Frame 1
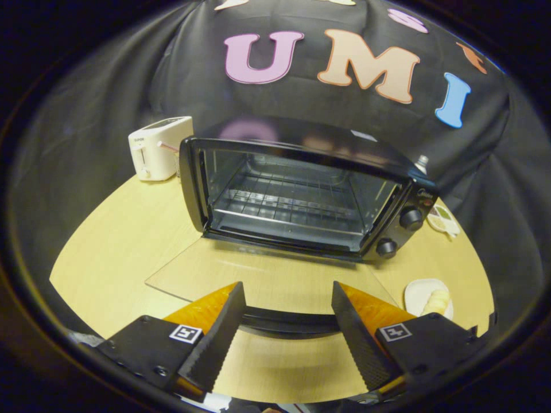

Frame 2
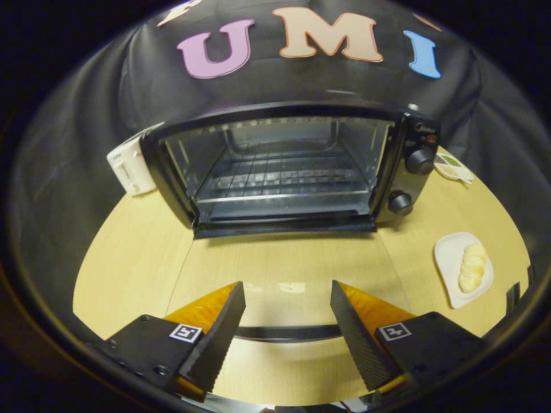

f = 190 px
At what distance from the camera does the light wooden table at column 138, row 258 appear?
~27.2 cm
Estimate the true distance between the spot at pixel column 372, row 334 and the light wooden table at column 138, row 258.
~37.5 cm
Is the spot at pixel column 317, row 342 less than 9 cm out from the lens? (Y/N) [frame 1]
N
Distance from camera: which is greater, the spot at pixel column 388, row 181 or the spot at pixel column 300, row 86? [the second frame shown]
the spot at pixel column 300, row 86
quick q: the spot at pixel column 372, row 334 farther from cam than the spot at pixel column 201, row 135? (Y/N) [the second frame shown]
N
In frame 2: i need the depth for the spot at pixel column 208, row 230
~26.5 cm
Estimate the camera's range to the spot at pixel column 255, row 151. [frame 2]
~40.8 cm
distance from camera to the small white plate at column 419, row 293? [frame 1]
~23.5 cm
